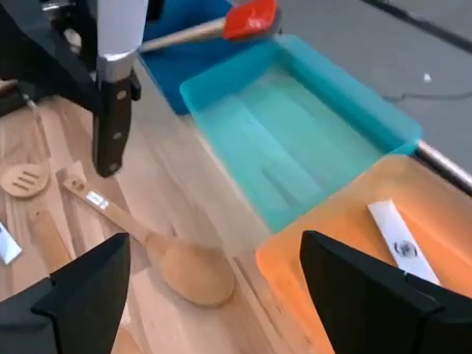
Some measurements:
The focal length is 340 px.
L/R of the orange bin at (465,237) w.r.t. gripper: right
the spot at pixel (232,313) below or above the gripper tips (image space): below
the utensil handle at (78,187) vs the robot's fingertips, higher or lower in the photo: higher
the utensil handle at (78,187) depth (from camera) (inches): 19.6
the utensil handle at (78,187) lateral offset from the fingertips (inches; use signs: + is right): -7.0
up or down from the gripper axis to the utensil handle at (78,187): down
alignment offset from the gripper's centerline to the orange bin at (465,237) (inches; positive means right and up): (10.0, -4.0)
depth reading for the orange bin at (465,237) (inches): 12.6
